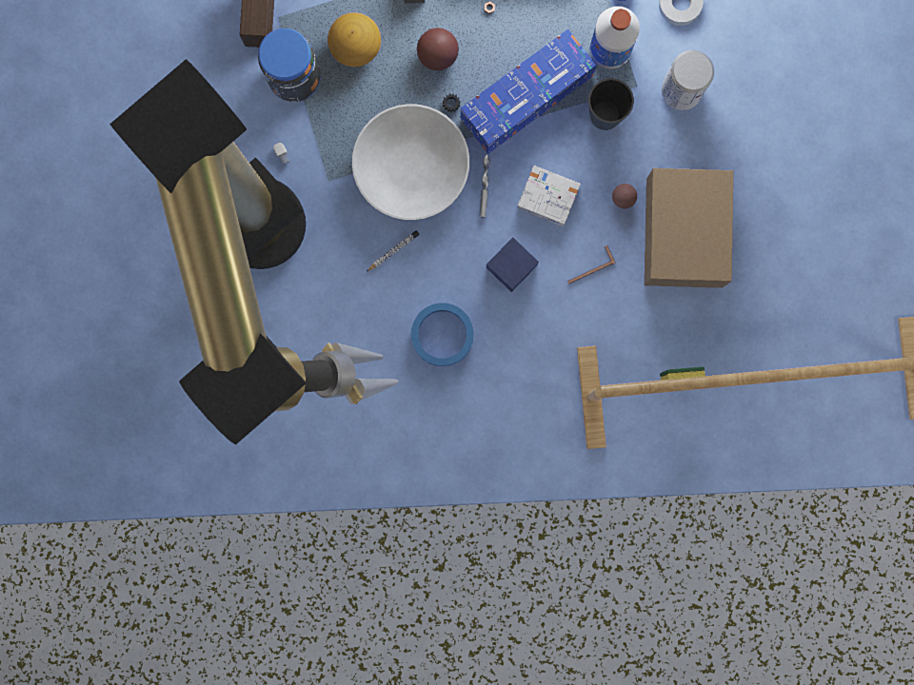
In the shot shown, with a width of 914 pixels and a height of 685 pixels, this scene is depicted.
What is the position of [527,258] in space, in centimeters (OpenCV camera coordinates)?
(11.0, -13.1, 235.7)

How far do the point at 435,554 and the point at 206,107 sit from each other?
166.7cm

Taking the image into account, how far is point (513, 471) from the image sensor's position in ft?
7.788

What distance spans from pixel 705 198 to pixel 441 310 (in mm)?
444

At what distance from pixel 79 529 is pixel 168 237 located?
1067 mm

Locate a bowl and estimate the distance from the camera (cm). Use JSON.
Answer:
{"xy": [410, 162], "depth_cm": 241.0}

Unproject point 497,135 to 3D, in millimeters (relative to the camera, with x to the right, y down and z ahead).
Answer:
(63, -320, 2346)

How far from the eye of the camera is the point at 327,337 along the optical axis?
239.3 centimetres

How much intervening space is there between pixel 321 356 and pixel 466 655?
1.355 m

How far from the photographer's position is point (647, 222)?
7.778ft

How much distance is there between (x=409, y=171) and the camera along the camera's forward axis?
94.83 inches

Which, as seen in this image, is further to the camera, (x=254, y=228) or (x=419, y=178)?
(x=419, y=178)

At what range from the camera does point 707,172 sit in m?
2.322

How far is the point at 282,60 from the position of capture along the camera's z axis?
2287 millimetres

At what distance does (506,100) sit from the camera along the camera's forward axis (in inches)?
92.55

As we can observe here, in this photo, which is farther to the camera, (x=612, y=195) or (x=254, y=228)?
(x=612, y=195)

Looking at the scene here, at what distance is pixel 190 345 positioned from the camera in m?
2.393

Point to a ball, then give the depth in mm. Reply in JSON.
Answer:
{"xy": [625, 196], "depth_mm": 2369}

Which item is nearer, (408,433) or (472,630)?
(408,433)
